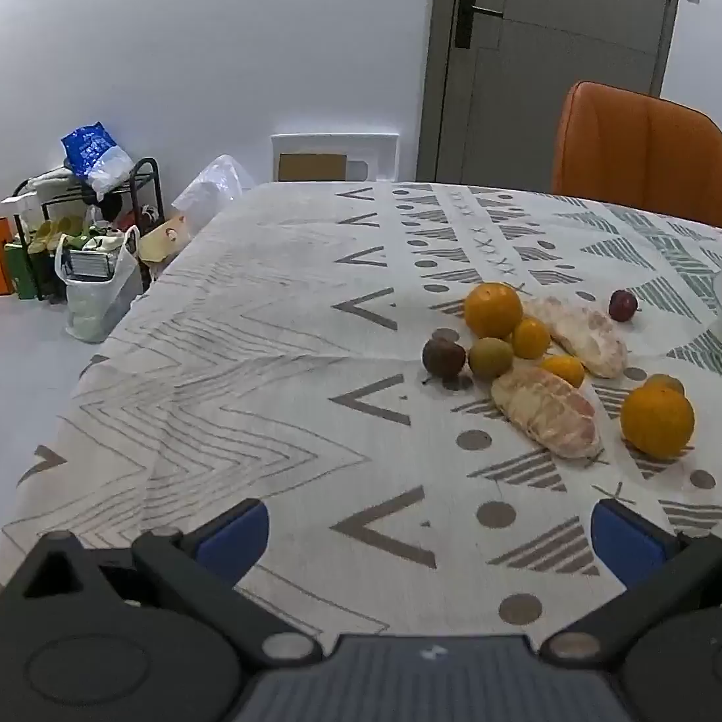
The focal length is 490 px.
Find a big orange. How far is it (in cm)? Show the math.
Position in the image: (493, 310)
Edges: (464, 309), (523, 311)
Span in the image = √((523 - 464)² + (311 - 309)²) = 59 px
True span ≈ 3.9 cm
Depth = focal length · true span / span in the image = 490 · 3.9 / 59 = 32.4 cm
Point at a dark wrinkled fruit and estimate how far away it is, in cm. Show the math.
Position in the image: (442, 355)
Edges: (423, 349), (462, 367)
Span in the image = √((462 - 423)² + (367 - 349)²) = 43 px
True span ≈ 2.5 cm
Depth = focal length · true span / span in the image = 490 · 2.5 / 43 = 28.5 cm
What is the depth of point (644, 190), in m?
0.848
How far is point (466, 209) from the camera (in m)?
0.514
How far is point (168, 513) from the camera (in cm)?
19.8
